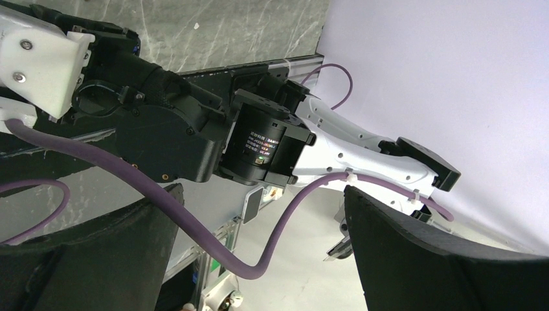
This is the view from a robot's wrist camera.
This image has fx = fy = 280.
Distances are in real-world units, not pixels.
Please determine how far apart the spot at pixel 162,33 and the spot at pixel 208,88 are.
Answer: 138 mm
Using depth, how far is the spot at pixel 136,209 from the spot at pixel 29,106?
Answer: 132 mm
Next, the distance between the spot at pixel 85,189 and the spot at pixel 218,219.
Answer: 455 mm
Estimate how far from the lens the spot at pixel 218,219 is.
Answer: 839 mm
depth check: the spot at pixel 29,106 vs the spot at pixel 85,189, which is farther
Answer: the spot at pixel 85,189
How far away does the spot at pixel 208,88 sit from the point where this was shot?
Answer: 523 mm
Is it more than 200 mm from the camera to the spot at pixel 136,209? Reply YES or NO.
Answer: NO
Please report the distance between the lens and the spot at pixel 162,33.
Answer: 400 mm
